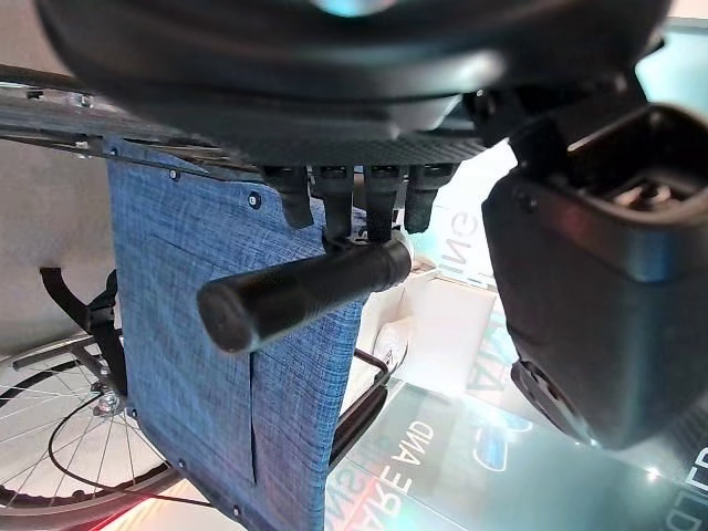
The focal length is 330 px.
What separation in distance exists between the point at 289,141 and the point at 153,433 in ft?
2.009

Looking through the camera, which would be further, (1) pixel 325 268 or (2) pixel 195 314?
(2) pixel 195 314

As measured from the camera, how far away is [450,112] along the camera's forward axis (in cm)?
6.5

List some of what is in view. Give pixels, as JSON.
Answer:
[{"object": "black grip", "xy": [304, 292]}]

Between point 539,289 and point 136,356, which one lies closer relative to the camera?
point 539,289

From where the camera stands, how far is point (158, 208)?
0.386 meters

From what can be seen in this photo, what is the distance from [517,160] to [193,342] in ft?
1.379

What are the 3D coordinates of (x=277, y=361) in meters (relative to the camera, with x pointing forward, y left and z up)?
(0.319, 0.089, -0.081)

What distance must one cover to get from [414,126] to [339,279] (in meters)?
0.077

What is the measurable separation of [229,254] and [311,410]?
6.79 inches

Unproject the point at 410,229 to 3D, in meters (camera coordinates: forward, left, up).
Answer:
(0.161, -0.019, 0.022)

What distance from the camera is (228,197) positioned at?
330 millimetres

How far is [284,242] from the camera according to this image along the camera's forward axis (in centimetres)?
30.5

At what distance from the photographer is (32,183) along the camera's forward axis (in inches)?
24.34

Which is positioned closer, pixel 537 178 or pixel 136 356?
pixel 537 178

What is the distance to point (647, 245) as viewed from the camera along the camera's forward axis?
0.052 metres

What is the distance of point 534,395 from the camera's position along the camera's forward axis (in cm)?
9.6

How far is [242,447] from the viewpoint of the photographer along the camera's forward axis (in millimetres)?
383
